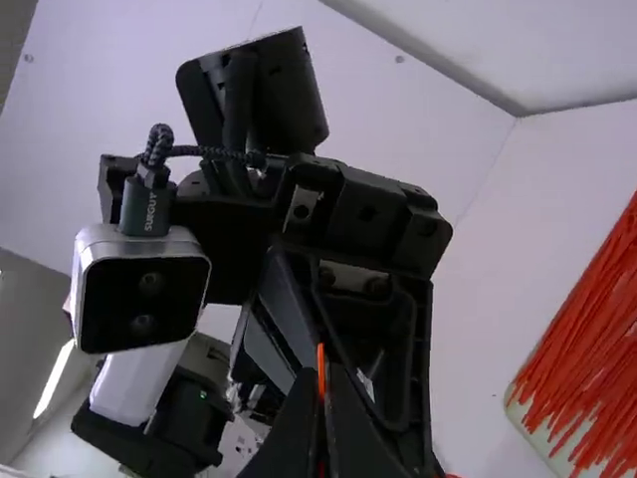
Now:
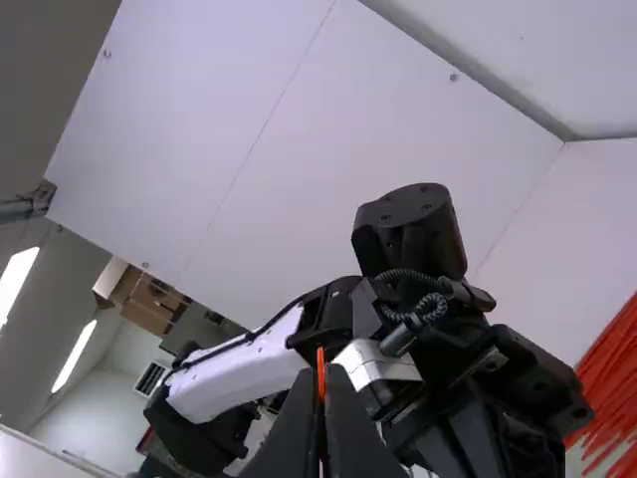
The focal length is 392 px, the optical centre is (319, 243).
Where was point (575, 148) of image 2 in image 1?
[527, 123]
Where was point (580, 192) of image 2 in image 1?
[534, 167]
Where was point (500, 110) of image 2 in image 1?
[449, 89]
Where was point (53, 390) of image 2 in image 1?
[34, 416]
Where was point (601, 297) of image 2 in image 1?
[558, 272]
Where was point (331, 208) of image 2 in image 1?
hidden
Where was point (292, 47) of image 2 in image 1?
[228, 39]
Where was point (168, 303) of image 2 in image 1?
hidden
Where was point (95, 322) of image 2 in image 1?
[72, 341]
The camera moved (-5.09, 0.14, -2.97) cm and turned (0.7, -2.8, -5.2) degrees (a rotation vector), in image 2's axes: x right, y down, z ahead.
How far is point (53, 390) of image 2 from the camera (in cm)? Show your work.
Match in image 1: (34, 416)
Lens distortion: small
Corrected for the turn = (34, 416) rotated by (-0.7, 2.8, 5.2) degrees = (47, 391)
Parallax in x = 47 - 53 = -6 px, too small to triangulate
Estimated depth ≈ 462.6 cm
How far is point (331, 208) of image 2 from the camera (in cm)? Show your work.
Match in image 1: hidden, so can't triangulate
Estimated depth ≈ 90.7 cm
